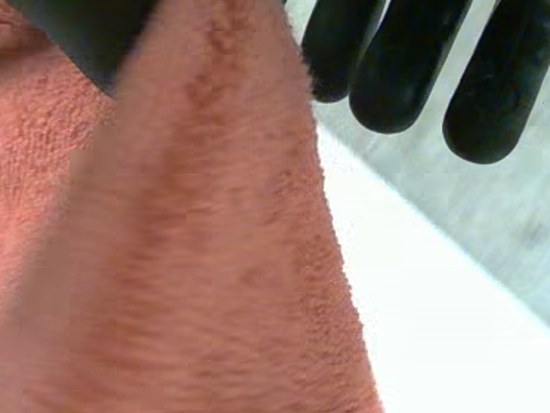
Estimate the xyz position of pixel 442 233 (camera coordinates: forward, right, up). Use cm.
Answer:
(66.9, 19.3, -3.0)

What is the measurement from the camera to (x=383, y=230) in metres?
0.621

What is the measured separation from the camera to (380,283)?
0.547 m

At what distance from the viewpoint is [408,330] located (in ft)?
1.720

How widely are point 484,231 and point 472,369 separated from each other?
17.0cm

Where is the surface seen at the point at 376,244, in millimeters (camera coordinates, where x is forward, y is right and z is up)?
(590, 102, -38)

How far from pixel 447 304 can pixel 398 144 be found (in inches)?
7.86

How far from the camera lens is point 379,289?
543mm

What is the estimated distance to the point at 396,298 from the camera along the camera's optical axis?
54.4 centimetres

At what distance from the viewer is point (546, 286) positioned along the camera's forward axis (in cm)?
61.2

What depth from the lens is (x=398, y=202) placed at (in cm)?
68.2

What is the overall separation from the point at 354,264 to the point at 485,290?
0.178 meters

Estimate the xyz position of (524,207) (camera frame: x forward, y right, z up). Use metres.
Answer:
(0.613, 0.266, -0.002)

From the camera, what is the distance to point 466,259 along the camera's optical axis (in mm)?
654

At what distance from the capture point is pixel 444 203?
26.08 inches
